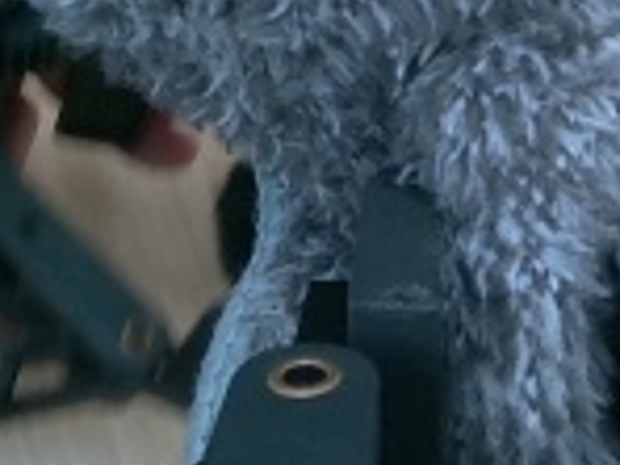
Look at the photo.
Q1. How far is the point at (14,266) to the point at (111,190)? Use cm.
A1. 12.7 centimeters

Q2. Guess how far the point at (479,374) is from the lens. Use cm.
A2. 8.2 centimeters

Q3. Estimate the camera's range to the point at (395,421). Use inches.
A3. 3.1 inches

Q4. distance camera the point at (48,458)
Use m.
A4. 0.235 meters

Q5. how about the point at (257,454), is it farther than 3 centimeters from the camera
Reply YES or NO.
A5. YES

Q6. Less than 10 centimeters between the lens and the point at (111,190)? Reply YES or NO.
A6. NO

